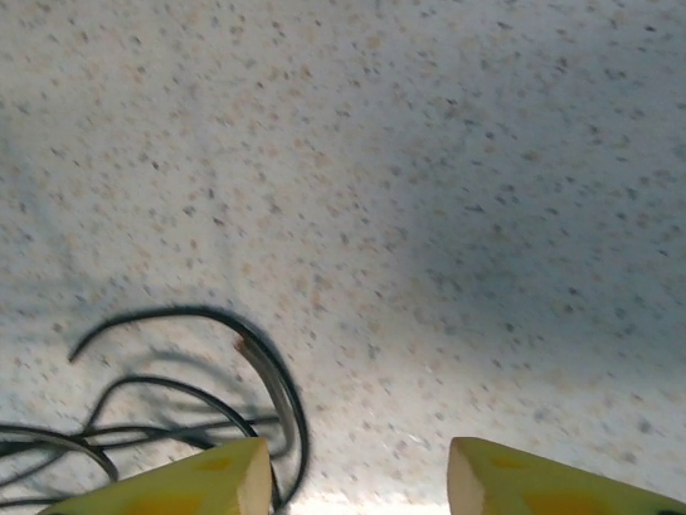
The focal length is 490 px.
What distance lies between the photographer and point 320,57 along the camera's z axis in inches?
6.48

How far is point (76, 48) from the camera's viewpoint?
18.7cm

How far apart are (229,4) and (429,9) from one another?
6.9 cm

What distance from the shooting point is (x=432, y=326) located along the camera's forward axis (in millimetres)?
154

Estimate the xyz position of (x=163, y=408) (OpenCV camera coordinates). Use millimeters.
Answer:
(-65, 54, 175)

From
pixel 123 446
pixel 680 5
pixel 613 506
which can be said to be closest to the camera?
pixel 613 506

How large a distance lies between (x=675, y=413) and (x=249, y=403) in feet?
0.431

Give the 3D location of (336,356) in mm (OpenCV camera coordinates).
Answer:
(-2, 33, 161)

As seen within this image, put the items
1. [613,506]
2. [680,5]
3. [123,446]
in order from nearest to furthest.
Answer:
1. [613,506]
2. [680,5]
3. [123,446]

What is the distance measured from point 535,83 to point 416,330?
83 mm

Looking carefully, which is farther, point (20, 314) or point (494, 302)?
point (20, 314)

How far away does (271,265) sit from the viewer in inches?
6.57

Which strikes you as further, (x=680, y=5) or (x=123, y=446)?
(x=123, y=446)

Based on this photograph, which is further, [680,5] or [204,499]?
[680,5]

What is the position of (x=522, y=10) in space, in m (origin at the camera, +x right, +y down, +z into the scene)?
(0.054, -0.074, 0.150)

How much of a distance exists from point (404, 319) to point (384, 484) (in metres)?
0.054

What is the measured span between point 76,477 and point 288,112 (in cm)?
15.7

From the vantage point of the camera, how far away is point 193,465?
3.05 inches

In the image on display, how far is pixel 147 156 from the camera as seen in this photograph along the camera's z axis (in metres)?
0.179

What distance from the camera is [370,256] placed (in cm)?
15.9

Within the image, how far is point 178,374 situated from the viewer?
17.4cm

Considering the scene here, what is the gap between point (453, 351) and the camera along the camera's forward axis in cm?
15.2

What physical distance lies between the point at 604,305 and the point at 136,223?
0.519ft
